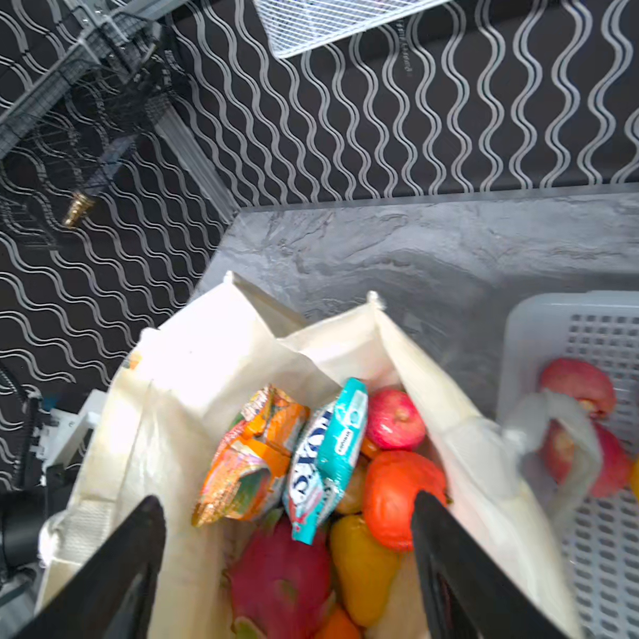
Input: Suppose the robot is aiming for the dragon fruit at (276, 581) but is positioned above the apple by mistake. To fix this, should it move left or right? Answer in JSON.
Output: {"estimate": "left"}
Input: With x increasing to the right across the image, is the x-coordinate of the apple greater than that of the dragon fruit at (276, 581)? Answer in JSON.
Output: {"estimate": "yes"}
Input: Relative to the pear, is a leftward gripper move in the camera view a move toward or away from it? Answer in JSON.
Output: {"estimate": "away from"}
